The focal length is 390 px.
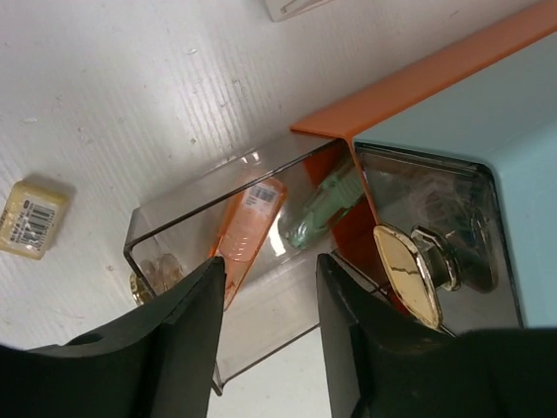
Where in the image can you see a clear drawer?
(213, 229)

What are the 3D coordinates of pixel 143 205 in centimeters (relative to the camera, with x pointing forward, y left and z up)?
(20.9, 7.2, 0.2)

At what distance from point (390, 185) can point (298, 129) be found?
0.084 meters

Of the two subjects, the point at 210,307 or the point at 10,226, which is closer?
the point at 210,307

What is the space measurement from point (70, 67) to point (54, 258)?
96 mm

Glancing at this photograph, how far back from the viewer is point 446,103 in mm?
140

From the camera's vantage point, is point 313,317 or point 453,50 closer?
point 453,50

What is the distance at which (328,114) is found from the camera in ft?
0.684

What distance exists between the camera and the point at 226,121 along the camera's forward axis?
21.3cm

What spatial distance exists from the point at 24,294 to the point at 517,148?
0.742ft

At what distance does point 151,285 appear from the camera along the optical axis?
152 millimetres

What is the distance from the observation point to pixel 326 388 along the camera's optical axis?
28.0cm

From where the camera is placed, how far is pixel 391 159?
0.130 meters

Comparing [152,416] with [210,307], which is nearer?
[152,416]

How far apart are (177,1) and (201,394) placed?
178mm

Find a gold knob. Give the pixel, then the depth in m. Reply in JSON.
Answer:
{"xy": [405, 274], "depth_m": 0.133}

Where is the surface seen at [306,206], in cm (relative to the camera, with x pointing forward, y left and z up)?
(23.1, -1.7, 0.2)

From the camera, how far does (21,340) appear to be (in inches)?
8.12

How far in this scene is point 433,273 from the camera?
127 mm
